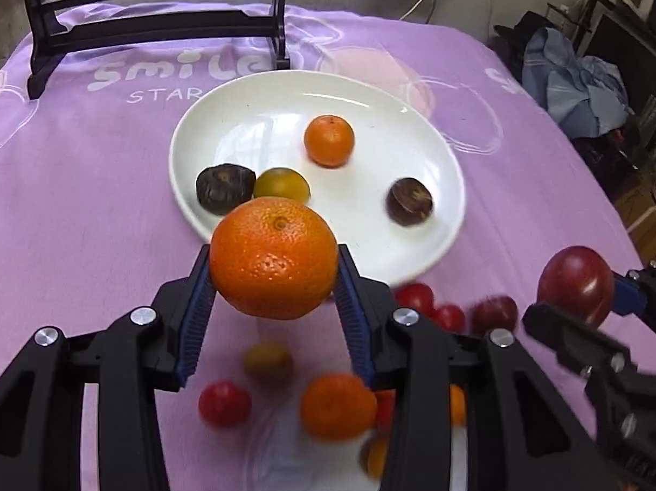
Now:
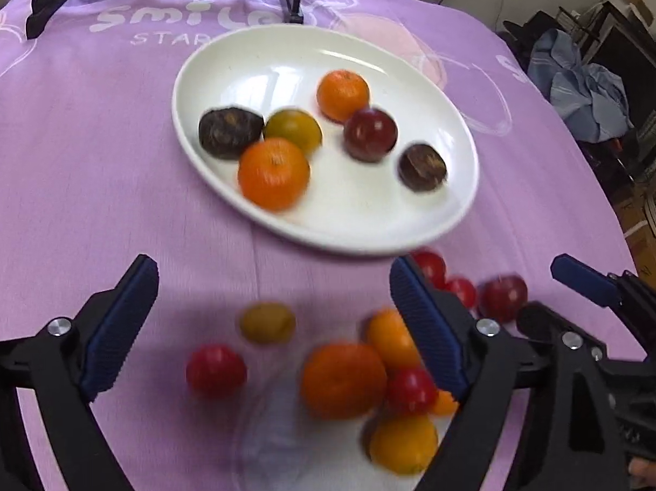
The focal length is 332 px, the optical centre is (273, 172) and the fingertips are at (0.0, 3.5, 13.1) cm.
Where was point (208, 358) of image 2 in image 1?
[217, 393]
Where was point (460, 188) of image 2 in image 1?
[447, 217]
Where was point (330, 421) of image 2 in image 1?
[330, 444]
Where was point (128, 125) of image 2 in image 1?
[132, 184]
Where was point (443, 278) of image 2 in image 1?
[431, 307]
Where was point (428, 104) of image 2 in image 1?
[414, 137]
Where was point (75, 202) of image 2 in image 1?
[90, 260]
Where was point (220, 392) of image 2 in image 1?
[230, 423]
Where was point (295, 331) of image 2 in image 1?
[293, 368]
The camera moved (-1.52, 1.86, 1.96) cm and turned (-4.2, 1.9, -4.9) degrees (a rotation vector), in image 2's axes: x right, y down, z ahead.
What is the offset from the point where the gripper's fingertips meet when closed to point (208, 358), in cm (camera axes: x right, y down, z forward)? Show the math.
In image 1: (217, 393)
Lens distortion: too large to triangulate
Depth by eye ≈ 13.8 cm
Right of the camera ≈ -3.1 cm
Down from the camera ≈ 8.9 cm
Offset = (right, down, depth) − fingertips = (-3.1, 8.9, 13.8) − (0.0, 3.5, 13.1) = (-3.1, 5.4, 0.7) cm
Between the fingers? no
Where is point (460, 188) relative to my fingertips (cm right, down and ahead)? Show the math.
In image 1: (447, 217)
Lens distortion: too large to triangulate
Depth by eye ≈ 22.9 cm
Right of the camera ≈ 14.6 cm
Down from the camera ≈ 1.2 cm
Offset = (right, down, depth) − fingertips = (14.6, 1.2, 22.9) − (0.0, 3.5, 13.1) = (14.6, -2.3, 9.8) cm
Between the fingers? no
